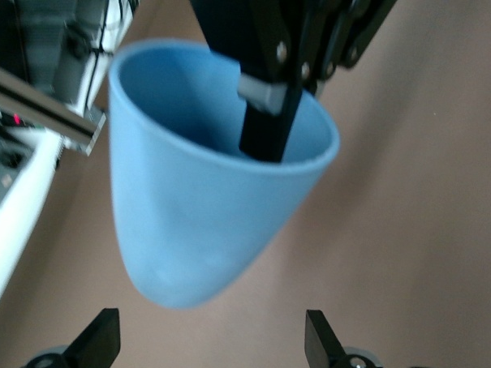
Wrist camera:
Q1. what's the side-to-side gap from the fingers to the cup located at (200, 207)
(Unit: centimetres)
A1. Left by 0.6 centimeters

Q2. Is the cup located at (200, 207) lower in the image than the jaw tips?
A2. No

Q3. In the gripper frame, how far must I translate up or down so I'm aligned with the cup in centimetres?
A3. Up by 5.9 centimeters

